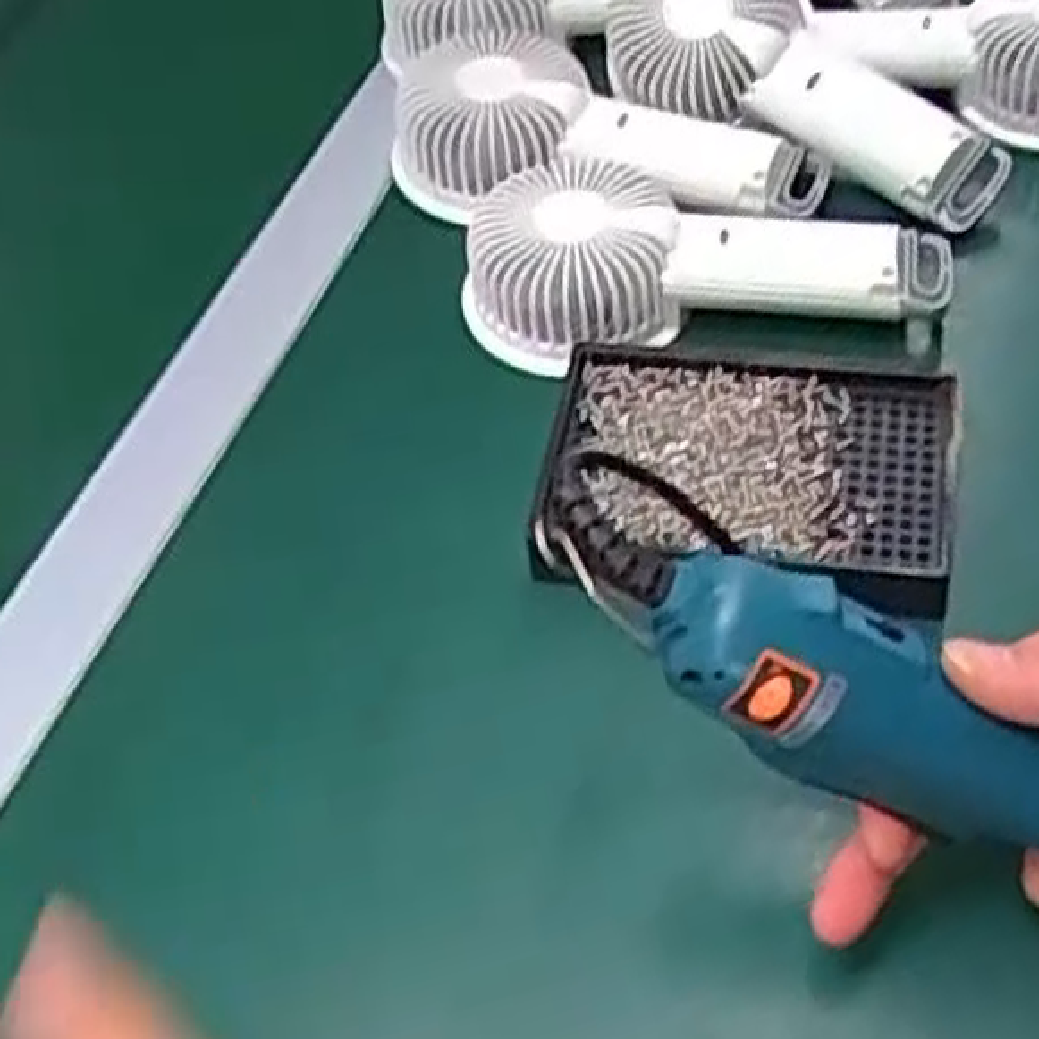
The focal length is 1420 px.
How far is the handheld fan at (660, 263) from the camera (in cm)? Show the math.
Edge pixels: (463, 309), (950, 244)
Actual span ≈ 19.0 cm
Apparent span = √((950 - 463)² + (309 - 244)²) = 491 px
Distance = focal length × actual span / apparent span = 1420 × 19.0 / 491 = 54.9 cm
